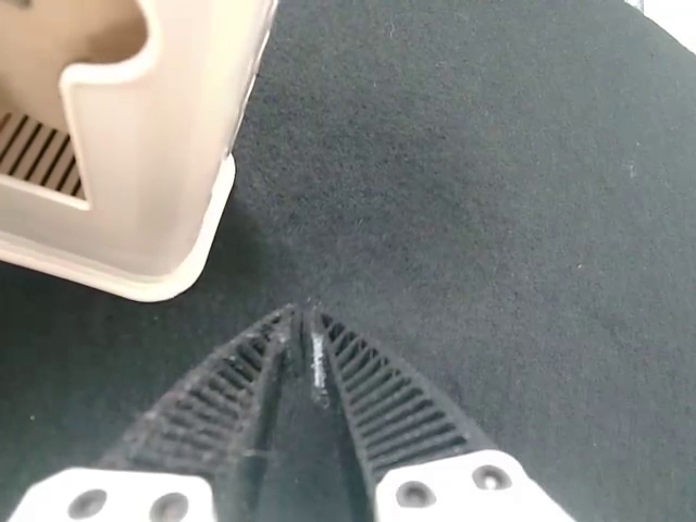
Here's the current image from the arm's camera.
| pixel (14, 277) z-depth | 181mm |
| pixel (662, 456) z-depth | 254mm |
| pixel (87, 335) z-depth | 182mm |
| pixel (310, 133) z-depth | 251mm |
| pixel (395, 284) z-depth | 236mm |
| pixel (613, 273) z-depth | 289mm |
